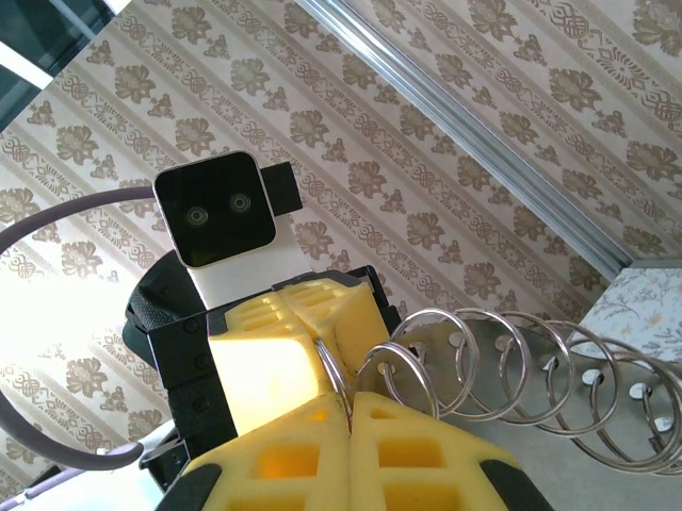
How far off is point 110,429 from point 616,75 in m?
0.883

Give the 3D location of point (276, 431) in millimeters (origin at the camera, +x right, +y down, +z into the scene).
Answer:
(-12, 31, 73)

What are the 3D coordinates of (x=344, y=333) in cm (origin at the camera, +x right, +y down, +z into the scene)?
(0.0, 1.9, 10.3)

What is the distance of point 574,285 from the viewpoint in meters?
0.750

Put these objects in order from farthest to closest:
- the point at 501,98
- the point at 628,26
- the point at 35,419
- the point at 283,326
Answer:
the point at 35,419 > the point at 501,98 > the point at 628,26 > the point at 283,326

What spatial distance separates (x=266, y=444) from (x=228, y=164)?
0.426 feet

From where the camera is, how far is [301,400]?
9.8cm

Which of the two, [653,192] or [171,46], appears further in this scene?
[171,46]

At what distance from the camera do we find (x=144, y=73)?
0.708 metres

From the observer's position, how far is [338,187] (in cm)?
72.9

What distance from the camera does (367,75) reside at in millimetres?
736

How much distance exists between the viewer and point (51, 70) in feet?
8.400

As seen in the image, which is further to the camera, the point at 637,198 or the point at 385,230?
the point at 385,230

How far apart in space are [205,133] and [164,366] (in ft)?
2.069

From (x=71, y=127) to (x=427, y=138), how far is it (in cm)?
61.0

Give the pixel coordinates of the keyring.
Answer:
(331, 373)

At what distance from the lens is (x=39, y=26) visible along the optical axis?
8.029 ft

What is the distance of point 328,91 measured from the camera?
73.2cm
